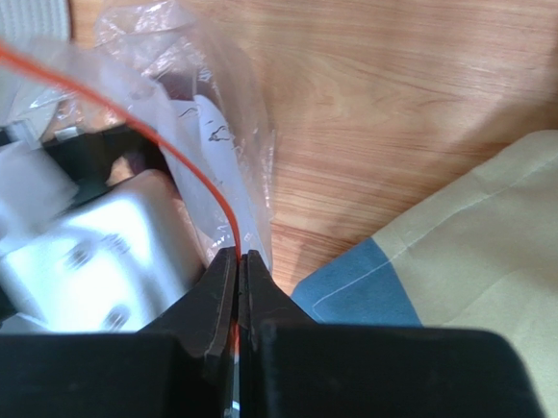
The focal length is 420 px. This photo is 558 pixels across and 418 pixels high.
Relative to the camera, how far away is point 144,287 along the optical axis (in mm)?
115

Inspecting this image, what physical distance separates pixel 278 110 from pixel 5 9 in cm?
21.7

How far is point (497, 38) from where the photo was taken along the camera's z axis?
24.1 centimetres

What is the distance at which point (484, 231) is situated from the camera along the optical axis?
214 millimetres

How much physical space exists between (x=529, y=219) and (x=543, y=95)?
91 millimetres

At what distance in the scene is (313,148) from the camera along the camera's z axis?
11.79 inches

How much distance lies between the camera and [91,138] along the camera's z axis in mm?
149

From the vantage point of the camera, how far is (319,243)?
0.332 meters

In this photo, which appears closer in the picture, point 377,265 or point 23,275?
point 23,275

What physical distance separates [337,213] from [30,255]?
0.233m

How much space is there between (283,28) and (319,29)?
0.024 metres

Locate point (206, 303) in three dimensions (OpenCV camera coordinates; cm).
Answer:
(-1.7, 2.2, 9.4)

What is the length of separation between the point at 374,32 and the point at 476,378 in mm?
257

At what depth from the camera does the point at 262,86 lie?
29.0 cm

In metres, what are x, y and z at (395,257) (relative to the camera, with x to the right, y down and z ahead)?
(0.069, 0.029, 0.257)

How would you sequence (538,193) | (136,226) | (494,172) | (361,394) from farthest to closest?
(494,172) > (538,193) > (136,226) > (361,394)

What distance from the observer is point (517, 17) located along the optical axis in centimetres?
23.5

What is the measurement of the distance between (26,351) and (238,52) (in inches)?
11.05

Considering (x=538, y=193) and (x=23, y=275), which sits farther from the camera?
(x=538, y=193)

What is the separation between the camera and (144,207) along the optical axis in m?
0.112

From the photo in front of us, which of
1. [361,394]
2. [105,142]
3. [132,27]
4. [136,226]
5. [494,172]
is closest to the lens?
[361,394]

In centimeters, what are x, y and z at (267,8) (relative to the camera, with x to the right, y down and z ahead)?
(-0.8, -13.0, 26.7)

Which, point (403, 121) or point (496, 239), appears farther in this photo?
point (403, 121)
